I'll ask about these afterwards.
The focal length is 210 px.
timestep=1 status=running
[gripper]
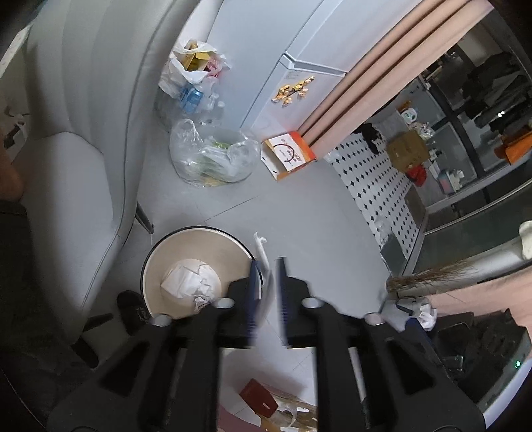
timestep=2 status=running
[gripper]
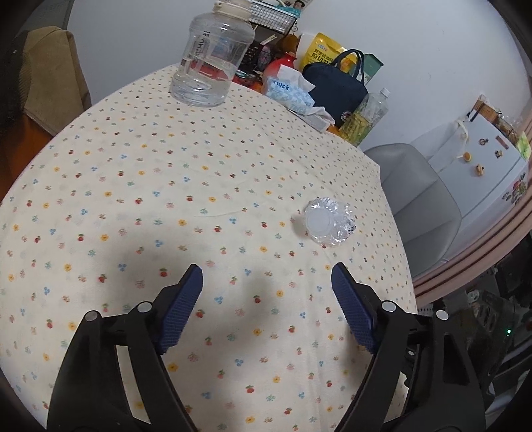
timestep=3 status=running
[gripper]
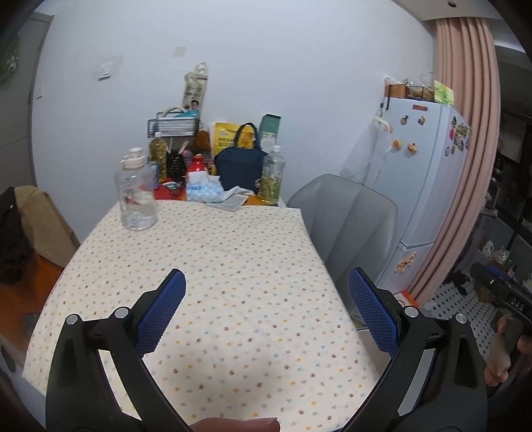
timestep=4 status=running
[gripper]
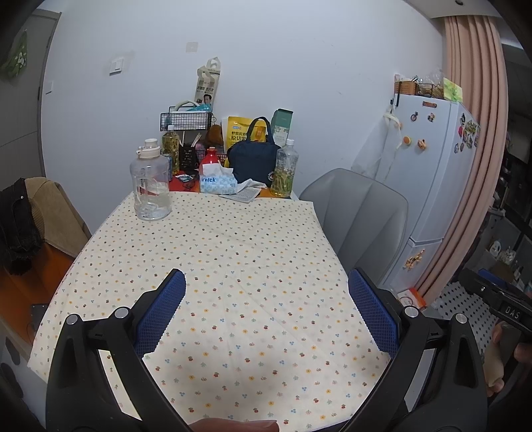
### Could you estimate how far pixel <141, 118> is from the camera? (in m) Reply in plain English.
In camera coordinates, pixel <141, 118> has a depth of 0.928 m.

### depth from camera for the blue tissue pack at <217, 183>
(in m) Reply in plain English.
Relative to the camera, the blue tissue pack at <217, 183> sits at a depth of 0.730 m.

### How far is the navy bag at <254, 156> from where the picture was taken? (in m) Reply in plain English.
Along the camera's viewing axis, the navy bag at <254, 156> is 0.817 m out.

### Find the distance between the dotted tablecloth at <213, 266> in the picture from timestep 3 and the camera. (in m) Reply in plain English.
By my estimate, the dotted tablecloth at <213, 266> in the picture from timestep 3 is 0.457 m from the camera.

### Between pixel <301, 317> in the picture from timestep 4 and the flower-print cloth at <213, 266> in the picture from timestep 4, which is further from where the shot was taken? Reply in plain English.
From the camera's viewpoint, the farther of the flower-print cloth at <213, 266> in the picture from timestep 4 and pixel <301, 317> in the picture from timestep 4 is the flower-print cloth at <213, 266> in the picture from timestep 4.

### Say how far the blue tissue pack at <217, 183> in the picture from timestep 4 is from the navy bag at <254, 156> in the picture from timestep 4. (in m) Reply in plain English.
Measured point to point, the blue tissue pack at <217, 183> in the picture from timestep 4 and the navy bag at <254, 156> in the picture from timestep 4 are 0.197 m apart.

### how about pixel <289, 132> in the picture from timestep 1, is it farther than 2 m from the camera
no

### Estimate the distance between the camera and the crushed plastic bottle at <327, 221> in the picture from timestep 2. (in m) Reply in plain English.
The depth of the crushed plastic bottle at <327, 221> in the picture from timestep 2 is 0.238 m.

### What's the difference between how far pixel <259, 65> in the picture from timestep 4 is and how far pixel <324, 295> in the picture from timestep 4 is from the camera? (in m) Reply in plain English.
Behind pixel <324, 295> in the picture from timestep 4, at a greater camera distance, sits pixel <259, 65> in the picture from timestep 4, by 0.510 m.

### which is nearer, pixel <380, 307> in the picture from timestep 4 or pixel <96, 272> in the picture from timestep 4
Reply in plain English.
Between pixel <380, 307> in the picture from timestep 4 and pixel <96, 272> in the picture from timestep 4, the one more in the foreground is pixel <380, 307> in the picture from timestep 4.

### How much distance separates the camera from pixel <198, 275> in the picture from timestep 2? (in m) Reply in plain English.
Pixel <198, 275> in the picture from timestep 2 lies at roughly 0.109 m from the camera.

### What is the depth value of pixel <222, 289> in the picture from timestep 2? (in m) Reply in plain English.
The distance between the lens and pixel <222, 289> in the picture from timestep 2 is 0.171 m.

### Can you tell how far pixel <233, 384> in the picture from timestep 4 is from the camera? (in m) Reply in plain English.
Relative to the camera, pixel <233, 384> in the picture from timestep 4 sits at a depth of 0.213 m.

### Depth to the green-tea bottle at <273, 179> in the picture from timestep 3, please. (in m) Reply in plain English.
The z-distance from the camera to the green-tea bottle at <273, 179> in the picture from timestep 3 is 0.782 m.

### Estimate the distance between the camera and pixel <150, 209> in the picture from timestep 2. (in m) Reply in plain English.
The range from the camera to pixel <150, 209> in the picture from timestep 2 is 0.182 m.

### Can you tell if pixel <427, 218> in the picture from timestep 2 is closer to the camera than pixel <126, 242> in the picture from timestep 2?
no

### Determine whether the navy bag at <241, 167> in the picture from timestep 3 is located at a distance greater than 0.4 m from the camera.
yes

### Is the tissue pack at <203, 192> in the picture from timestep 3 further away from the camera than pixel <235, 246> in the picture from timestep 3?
yes

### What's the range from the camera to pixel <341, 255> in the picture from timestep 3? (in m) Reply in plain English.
Along the camera's viewing axis, pixel <341, 255> in the picture from timestep 3 is 0.772 m out.

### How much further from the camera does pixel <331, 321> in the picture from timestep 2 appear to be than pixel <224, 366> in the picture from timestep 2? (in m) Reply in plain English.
The depth of pixel <331, 321> in the picture from timestep 2 minus the depth of pixel <224, 366> in the picture from timestep 2 comes out to 0.069 m.

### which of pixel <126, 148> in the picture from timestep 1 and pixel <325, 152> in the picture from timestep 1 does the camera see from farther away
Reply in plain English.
Of the pair pixel <126, 148> in the picture from timestep 1 and pixel <325, 152> in the picture from timestep 1, the one farther out is pixel <325, 152> in the picture from timestep 1.

